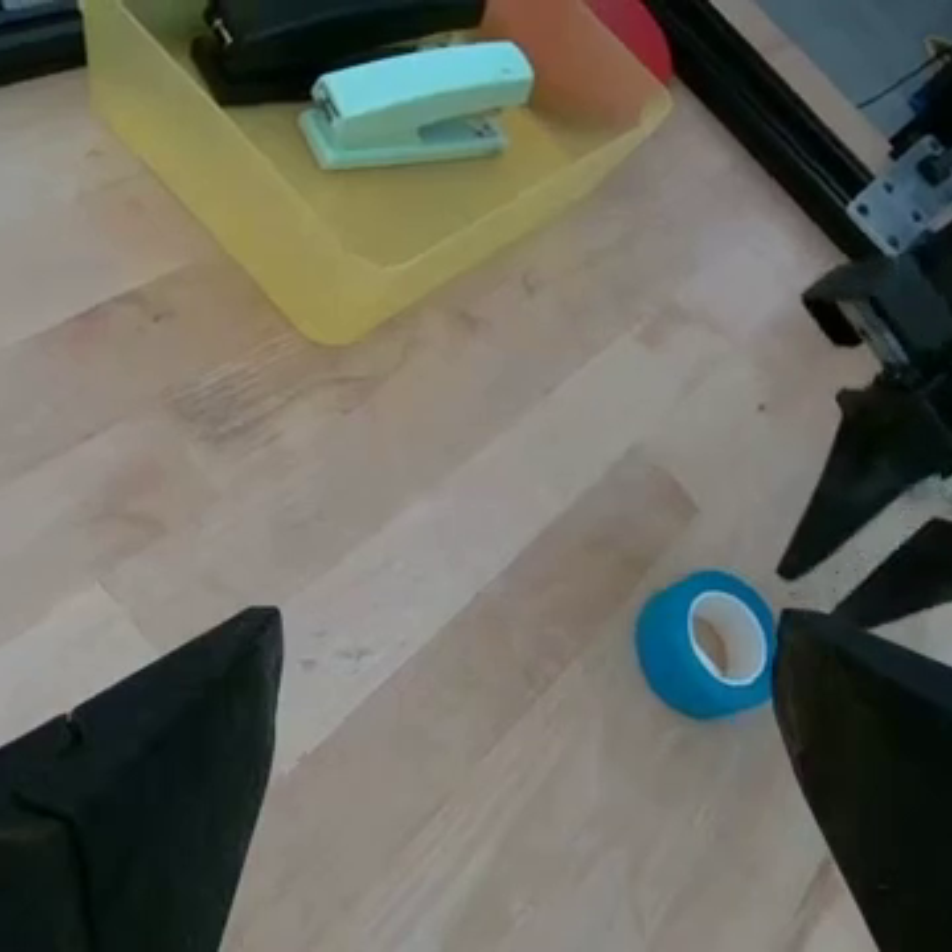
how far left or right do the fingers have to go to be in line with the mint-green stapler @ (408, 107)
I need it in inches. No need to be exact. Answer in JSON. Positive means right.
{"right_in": -1}

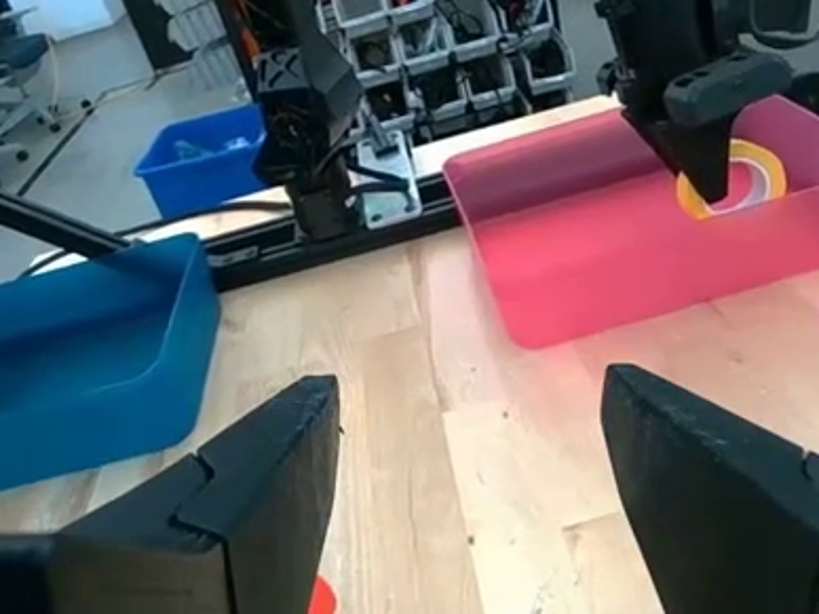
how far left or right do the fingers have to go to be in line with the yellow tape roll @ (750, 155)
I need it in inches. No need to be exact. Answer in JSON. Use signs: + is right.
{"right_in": 8}

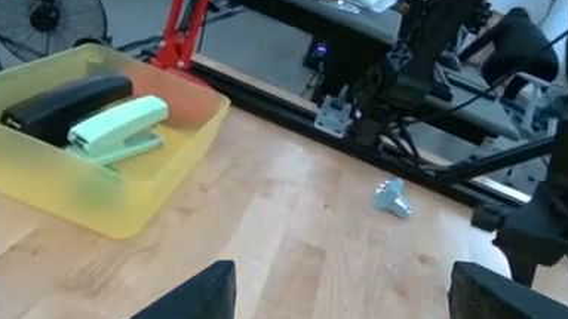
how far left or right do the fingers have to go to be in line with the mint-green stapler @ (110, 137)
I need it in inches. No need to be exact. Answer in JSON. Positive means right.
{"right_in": -8}

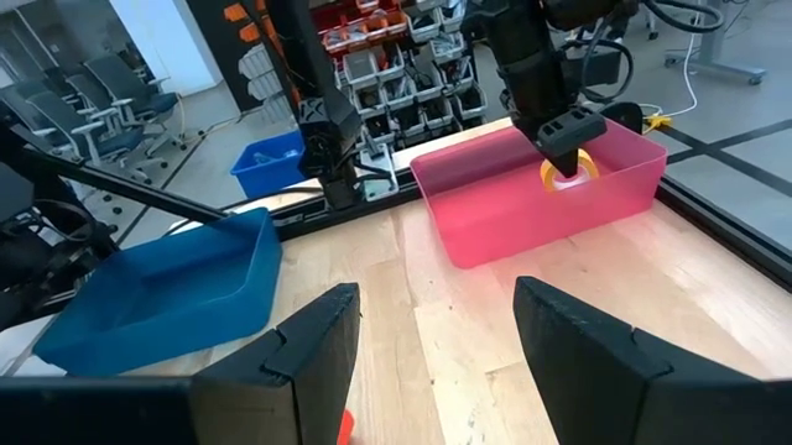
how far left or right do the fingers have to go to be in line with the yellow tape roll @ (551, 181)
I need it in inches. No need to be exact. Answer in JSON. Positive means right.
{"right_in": 7}

